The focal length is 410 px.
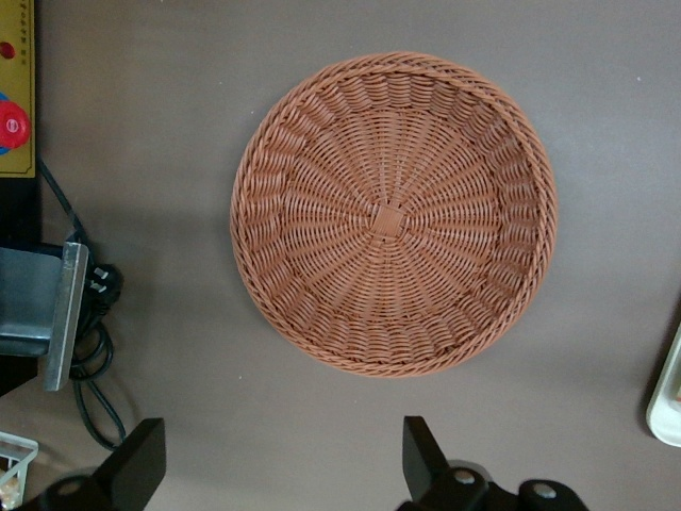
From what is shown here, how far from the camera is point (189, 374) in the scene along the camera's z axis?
18.81 inches

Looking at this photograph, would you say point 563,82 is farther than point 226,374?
No

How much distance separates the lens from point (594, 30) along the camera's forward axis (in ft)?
1.248

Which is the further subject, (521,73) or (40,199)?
(40,199)

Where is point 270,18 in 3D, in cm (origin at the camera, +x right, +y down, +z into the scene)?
(-7.1, -23.5, 39.8)

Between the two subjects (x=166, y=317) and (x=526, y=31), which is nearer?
(x=526, y=31)

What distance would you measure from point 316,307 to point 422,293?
0.365ft

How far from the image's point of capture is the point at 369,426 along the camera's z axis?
0.474m

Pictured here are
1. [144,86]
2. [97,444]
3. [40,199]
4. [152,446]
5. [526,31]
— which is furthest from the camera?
[97,444]

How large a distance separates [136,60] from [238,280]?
9.70 inches

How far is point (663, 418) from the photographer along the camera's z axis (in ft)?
1.451

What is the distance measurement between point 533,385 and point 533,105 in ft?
0.962

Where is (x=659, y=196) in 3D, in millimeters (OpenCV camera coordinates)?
(311, -64, 404)

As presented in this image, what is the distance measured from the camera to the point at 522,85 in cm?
39.3

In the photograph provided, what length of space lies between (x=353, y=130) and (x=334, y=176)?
0.047 m

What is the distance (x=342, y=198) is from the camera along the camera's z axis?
0.409m

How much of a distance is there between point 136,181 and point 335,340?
27.0cm

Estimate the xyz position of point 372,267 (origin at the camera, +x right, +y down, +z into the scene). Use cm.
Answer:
(3.0, 0.7, 42.3)

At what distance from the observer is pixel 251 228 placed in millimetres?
393

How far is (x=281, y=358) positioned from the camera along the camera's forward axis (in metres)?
0.466

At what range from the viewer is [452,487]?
0.099 m

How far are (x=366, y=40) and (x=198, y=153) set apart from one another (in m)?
0.203

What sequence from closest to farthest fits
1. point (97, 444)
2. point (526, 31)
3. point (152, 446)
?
point (152, 446) → point (526, 31) → point (97, 444)
